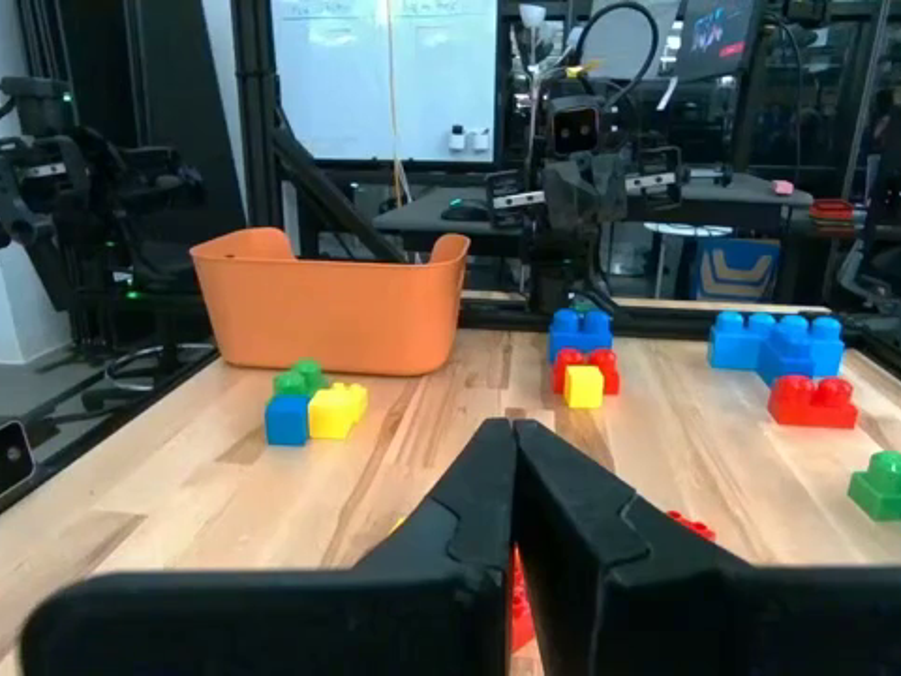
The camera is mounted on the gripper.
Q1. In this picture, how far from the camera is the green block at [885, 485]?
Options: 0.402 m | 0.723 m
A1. 0.402 m

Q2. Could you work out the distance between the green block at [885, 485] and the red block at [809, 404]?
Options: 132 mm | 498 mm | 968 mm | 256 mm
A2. 132 mm

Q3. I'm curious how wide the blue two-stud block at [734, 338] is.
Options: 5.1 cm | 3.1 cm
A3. 5.1 cm

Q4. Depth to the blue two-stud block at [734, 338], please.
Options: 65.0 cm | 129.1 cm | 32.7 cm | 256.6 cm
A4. 65.0 cm

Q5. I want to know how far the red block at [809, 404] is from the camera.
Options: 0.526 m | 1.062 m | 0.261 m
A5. 0.526 m

